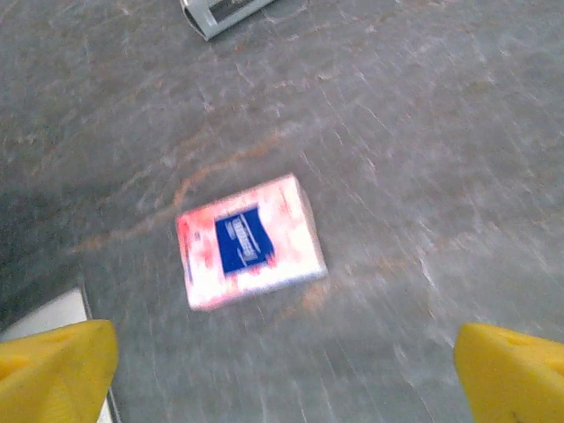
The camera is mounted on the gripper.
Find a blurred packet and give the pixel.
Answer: column 251, row 242
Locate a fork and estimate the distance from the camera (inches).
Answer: I can't tell, because I don't see any fork.
